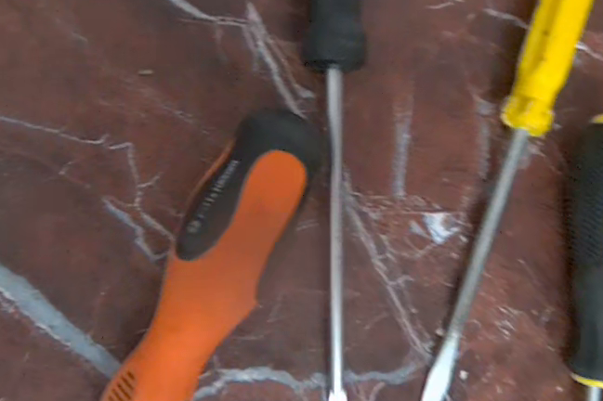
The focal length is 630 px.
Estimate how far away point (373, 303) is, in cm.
20.3
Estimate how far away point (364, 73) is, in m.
0.207
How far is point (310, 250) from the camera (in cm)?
19.9
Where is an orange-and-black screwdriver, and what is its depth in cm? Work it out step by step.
Pixel: (264, 173)
Edge pixels: (161, 288), (237, 325)
Size in pixels = sqrt((237 - 161)^2 + (325 - 288)^2) = 85 px
True size: about 2.2 cm
Depth = focal length * true size / size in pixels = 630 * 2.2 / 85 = 16.3 cm
